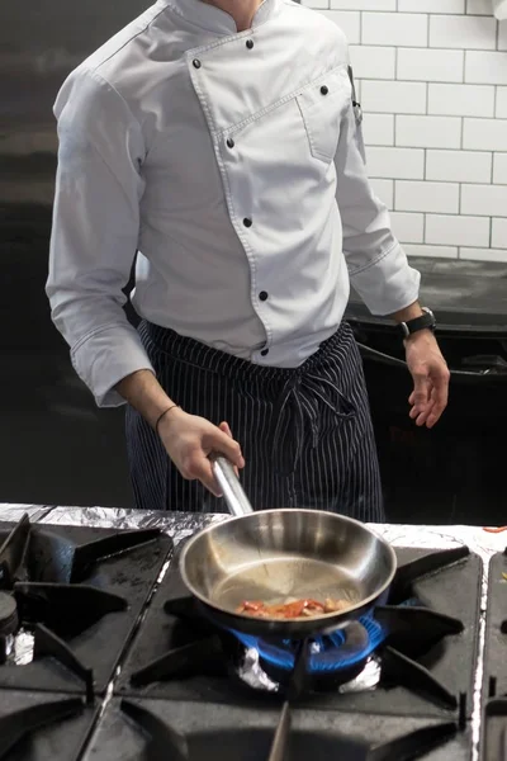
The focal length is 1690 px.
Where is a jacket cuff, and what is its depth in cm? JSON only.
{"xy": [109, 362], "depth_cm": 220.9}
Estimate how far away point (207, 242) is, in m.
2.320
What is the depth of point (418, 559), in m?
1.903
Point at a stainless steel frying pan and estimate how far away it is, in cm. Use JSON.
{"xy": [284, 563], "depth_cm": 191.2}
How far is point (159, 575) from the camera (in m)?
1.940
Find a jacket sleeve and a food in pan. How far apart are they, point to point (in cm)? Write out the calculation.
Jacket sleeve: at (96, 232), depth: about 225.3 cm
Food in pan: at (292, 608), depth: about 176.6 cm
Gap in the image plane: about 50.2 cm
Depth gap = 225.3 - 176.6 = 48.7 cm
Total distance = sqrt(gap in the image plane^2 + depth gap^2) = sqrt(50.2^2 + 48.7^2) = 69.9 cm
